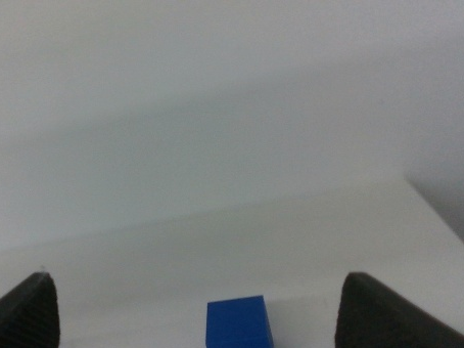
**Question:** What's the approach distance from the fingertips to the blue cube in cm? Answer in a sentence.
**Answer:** Measured along the approach axis, the fingertips are short of the blue cube by 19.5 centimeters.

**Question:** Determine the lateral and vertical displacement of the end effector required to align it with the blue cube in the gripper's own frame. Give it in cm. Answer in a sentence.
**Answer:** For the TCP to aim directly at the blue cube, the required in-plane correction is 4.4 centimeters right and 16.1 centimeters down.

